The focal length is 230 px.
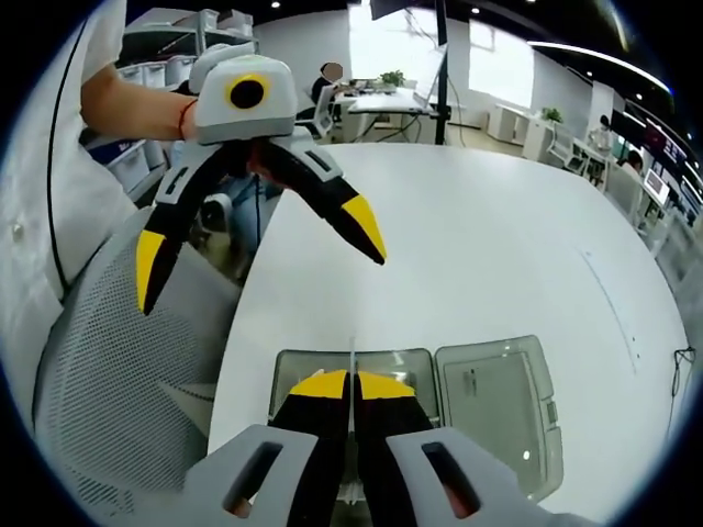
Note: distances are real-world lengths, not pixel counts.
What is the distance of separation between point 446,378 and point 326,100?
238.8 cm

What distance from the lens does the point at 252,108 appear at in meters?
0.118

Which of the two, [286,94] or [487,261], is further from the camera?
[487,261]

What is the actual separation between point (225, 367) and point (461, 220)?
0.377m

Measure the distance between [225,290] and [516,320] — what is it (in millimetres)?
339

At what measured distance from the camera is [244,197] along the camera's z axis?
0.893 m

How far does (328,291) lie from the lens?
0.256 m

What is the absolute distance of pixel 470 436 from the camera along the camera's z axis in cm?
12.3

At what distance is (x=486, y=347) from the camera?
0.164 m

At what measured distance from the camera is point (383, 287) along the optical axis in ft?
0.842

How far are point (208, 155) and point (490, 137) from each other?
4826mm

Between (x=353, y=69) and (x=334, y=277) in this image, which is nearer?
(x=334, y=277)

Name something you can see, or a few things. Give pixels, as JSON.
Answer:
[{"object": "mesh chair", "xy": [110, 373]}, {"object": "thin clear divider", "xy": [346, 358]}]

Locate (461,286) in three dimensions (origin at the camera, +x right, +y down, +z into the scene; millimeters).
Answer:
(127, 20, 250)

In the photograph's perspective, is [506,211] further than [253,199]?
No

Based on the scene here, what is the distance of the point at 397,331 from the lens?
0.218m

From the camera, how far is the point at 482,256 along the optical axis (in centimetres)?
28.0

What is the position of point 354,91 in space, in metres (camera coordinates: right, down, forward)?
(0.019, -1.937, 2.010)
